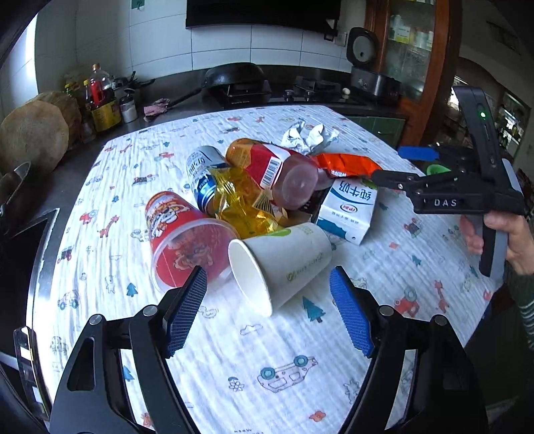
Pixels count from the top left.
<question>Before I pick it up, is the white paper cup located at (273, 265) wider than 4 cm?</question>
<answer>Yes.</answer>
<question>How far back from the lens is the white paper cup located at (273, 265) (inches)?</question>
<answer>6.2 in.</answer>
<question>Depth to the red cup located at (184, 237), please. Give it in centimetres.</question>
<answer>16.3 cm.</answer>
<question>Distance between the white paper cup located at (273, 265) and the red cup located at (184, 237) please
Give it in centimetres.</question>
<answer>7.8 cm.</answer>
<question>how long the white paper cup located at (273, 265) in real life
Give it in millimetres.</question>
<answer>96 mm.</answer>
